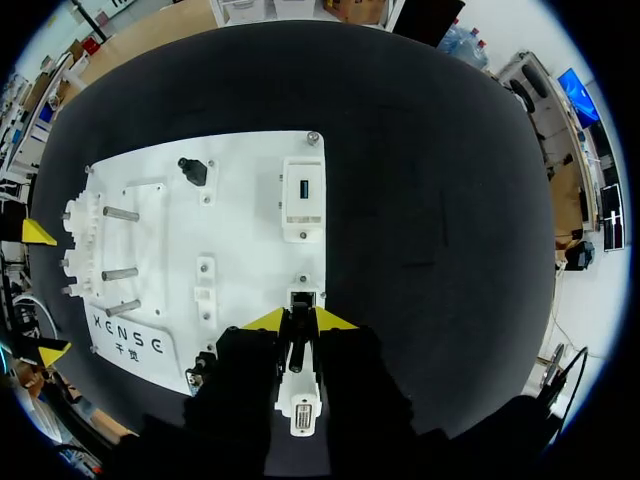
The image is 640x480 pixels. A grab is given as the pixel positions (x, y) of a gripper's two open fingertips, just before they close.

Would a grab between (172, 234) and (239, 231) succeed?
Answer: No

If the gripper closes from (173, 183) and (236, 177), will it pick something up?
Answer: Yes

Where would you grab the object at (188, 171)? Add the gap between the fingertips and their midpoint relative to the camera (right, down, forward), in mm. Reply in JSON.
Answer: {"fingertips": [[185, 179], [221, 176]], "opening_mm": 32, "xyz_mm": [-80, -43, 142]}

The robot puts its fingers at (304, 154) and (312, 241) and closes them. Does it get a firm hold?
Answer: Yes

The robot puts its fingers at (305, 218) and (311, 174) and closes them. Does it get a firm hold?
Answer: No

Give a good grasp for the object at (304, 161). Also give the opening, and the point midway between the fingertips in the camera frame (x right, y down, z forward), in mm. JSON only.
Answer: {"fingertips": [[270, 196], [338, 196]], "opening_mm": 50, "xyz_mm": [-3, -28, 154]}

